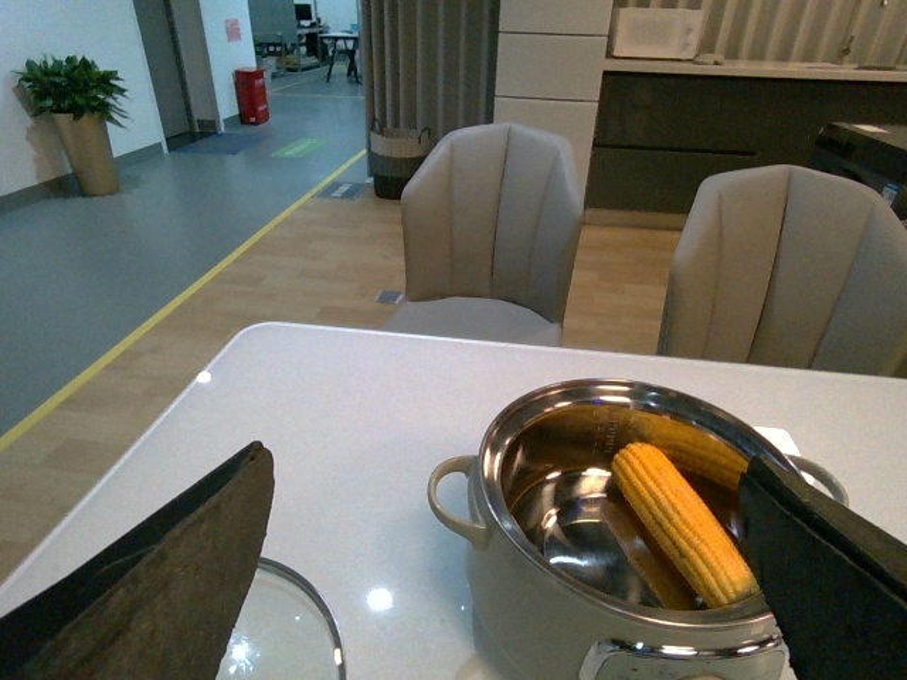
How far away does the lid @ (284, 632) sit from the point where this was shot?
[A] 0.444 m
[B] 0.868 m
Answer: A
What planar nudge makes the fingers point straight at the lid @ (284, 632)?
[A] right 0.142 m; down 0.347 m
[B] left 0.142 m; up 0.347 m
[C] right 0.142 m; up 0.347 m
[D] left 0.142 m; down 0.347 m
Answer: D
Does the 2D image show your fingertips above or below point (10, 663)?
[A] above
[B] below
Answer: A
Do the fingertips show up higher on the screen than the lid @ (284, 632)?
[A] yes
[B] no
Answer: A
